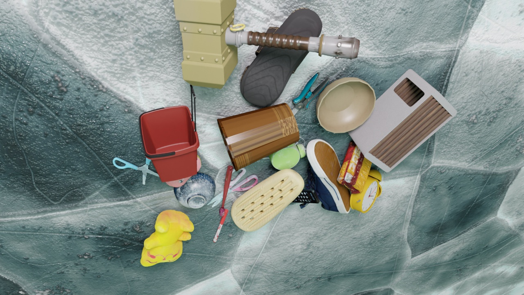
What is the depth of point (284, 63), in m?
0.78
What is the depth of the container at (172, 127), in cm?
82.6
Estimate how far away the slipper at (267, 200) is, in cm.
106.9
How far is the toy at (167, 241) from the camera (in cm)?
107.9
